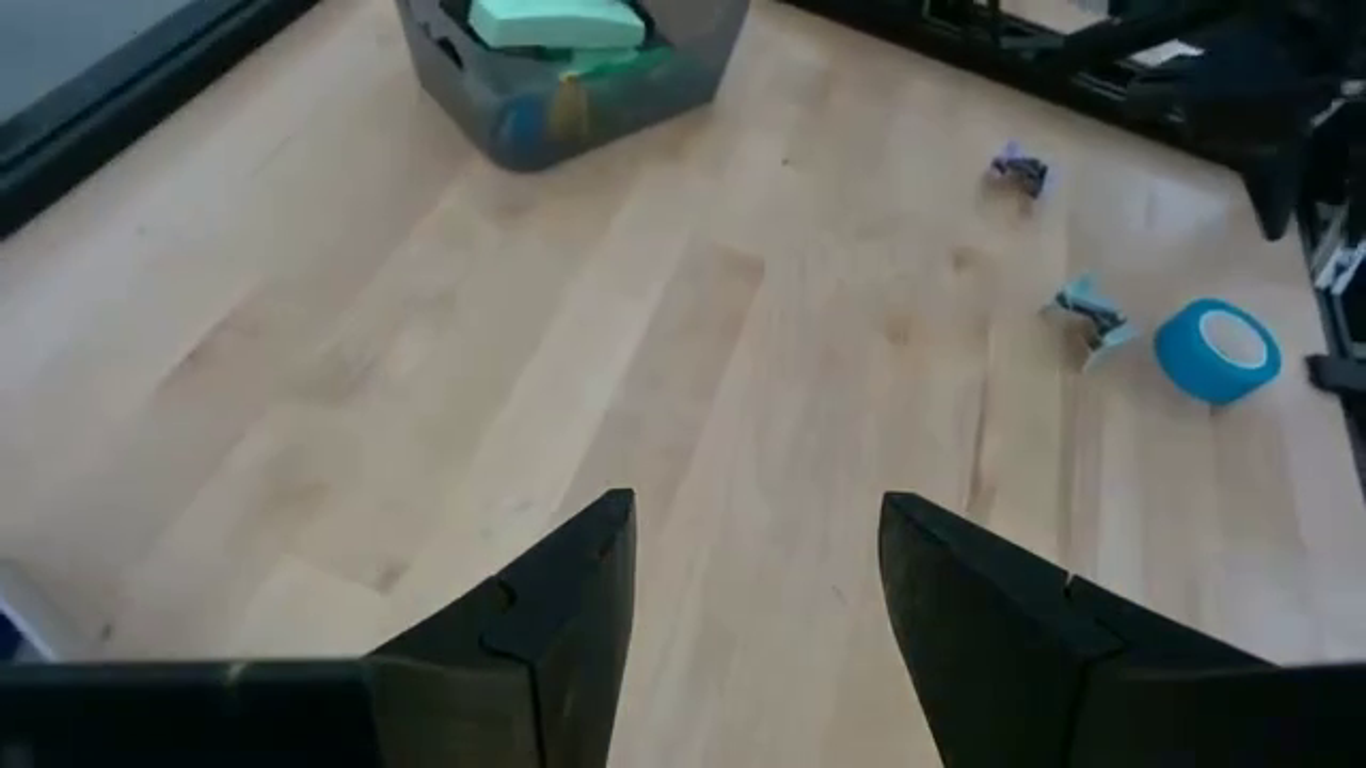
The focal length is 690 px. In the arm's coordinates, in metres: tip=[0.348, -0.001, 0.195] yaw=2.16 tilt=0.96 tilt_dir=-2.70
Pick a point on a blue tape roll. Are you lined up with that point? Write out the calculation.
Blue tape roll: pixel (1217, 361)
Going straight down, the gripper lands at: (615, 716)
Error right in the picture ≈ 0.336 m
Error up in the picture ≈ 0.193 m
Picture right, in the arm's axes = (cos(yaw), sin(yaw)) = (cos(2.16), sin(2.16)) = (-0.556, 0.831)
Picture up, in the arm's axes = (-sin(yaw), cos(yaw)) = (-0.831, -0.556)
Move = error right × picture right + error up × picture up = 0.336 × (-0.556, 0.831) + 0.193 × (-0.831, -0.556) = (-0.347, 0.172) m
Goal = tip + move = (0.348, -0.001) + (-0.347, 0.172) = (0.001, 0.171) m
Length of the move = √((-0.347)² + 0.172²) = 0.387 m
Lined up (within 0.02 m)? 0.387 ≥ 0.02, so no
